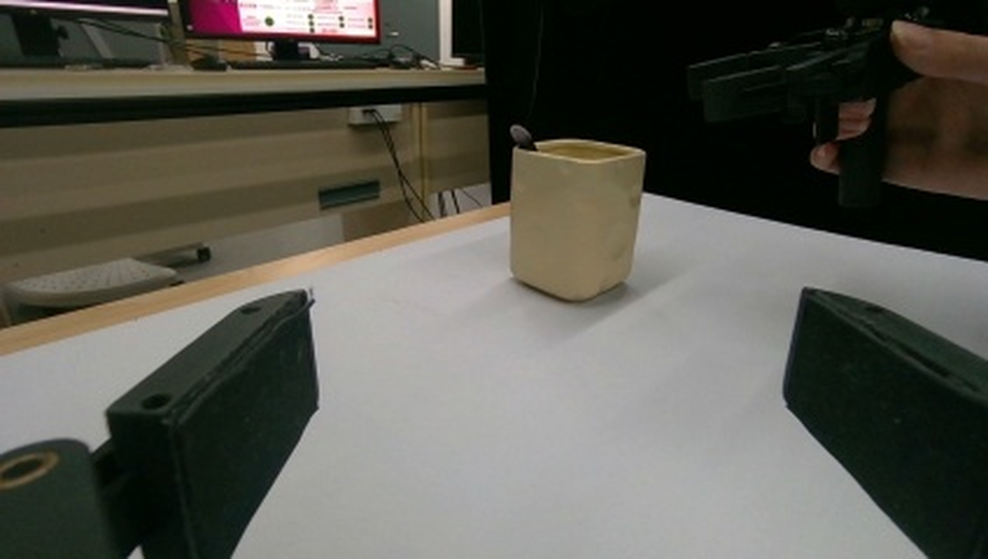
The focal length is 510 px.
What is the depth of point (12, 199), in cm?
106.4
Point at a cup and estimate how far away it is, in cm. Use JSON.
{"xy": [579, 180], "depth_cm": 34.4}
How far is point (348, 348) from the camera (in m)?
0.327
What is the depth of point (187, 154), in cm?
125.5
